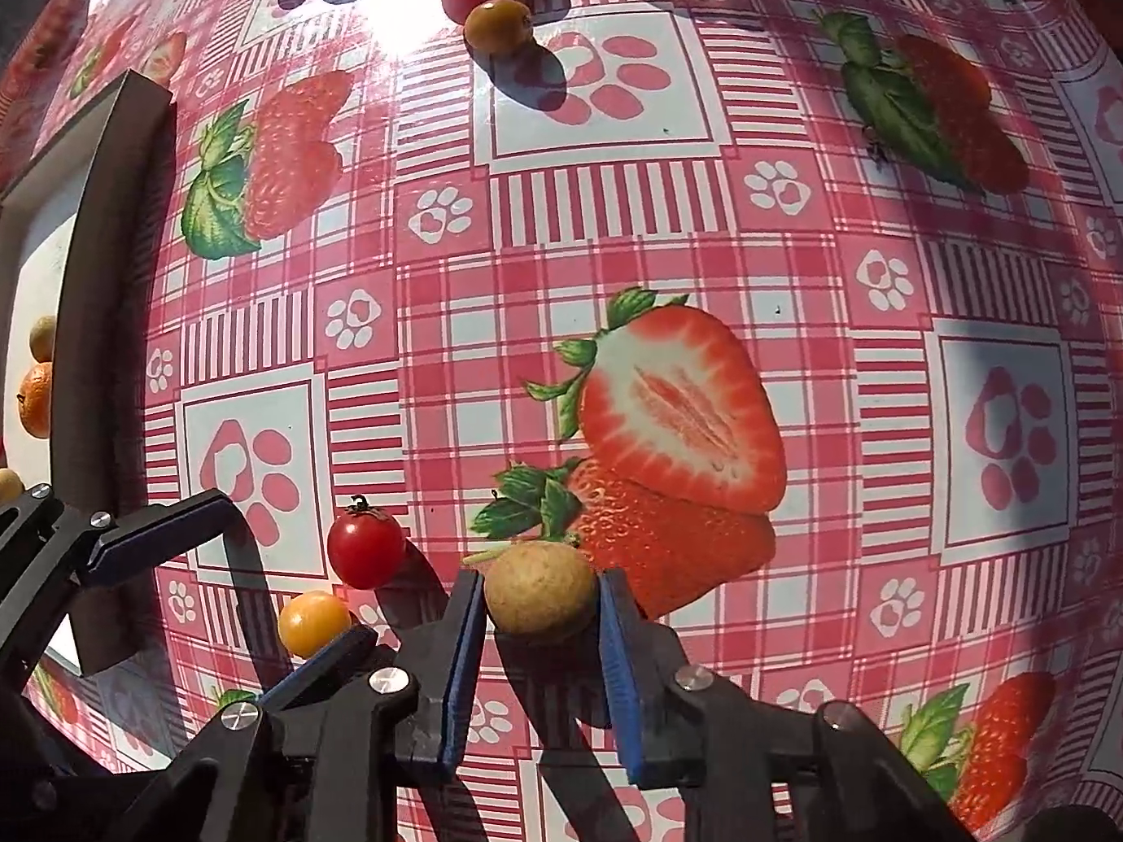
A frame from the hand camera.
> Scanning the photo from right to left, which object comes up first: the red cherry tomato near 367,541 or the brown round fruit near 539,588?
the brown round fruit
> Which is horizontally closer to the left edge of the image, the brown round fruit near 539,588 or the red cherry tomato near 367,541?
the red cherry tomato
